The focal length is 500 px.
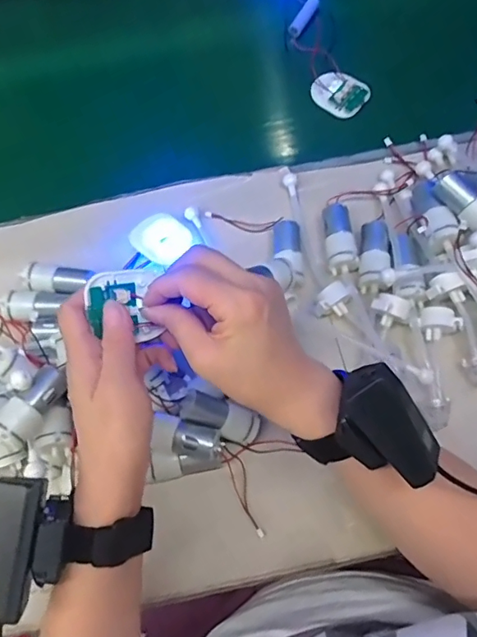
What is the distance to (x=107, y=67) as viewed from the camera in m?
0.746

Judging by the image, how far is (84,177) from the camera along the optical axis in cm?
82.8

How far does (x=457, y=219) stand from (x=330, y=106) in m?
0.197

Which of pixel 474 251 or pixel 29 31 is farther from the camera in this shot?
pixel 29 31

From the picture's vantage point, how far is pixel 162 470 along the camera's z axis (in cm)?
37.8

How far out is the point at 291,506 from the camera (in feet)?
1.250

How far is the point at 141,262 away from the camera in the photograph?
452 millimetres

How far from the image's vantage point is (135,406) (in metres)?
0.292

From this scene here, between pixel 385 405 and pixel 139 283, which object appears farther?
pixel 139 283

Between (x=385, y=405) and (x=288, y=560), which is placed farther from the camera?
(x=288, y=560)

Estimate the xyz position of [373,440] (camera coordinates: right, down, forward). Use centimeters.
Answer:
(7.6, 6.8, 28.1)

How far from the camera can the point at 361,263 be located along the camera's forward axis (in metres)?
0.436

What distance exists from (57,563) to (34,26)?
697 millimetres

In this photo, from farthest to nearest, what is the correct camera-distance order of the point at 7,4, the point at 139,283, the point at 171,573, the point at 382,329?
the point at 7,4, the point at 382,329, the point at 171,573, the point at 139,283

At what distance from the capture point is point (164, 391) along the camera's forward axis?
400 millimetres

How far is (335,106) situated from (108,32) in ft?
1.317

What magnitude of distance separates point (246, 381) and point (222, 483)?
12.6 cm

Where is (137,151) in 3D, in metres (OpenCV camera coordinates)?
(-0.169, -0.279, 0.830)

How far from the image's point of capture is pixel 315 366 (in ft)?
1.069

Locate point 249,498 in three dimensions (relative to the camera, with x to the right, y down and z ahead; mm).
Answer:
(9, 138, 383)

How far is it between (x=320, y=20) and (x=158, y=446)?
496 mm

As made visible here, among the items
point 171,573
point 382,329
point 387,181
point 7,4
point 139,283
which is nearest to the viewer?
point 139,283

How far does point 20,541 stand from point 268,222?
0.320 meters
